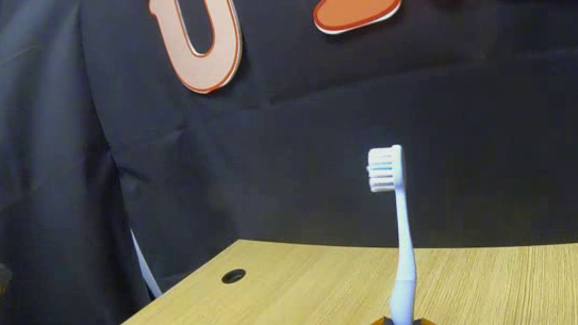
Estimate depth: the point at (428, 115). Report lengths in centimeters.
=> 36 cm
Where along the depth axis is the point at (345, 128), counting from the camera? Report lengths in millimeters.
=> 444 mm
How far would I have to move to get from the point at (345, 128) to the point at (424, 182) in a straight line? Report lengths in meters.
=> 0.13 m
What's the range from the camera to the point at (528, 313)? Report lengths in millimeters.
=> 266 mm
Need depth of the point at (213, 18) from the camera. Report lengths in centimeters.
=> 50 cm
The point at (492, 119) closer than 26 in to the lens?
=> Yes
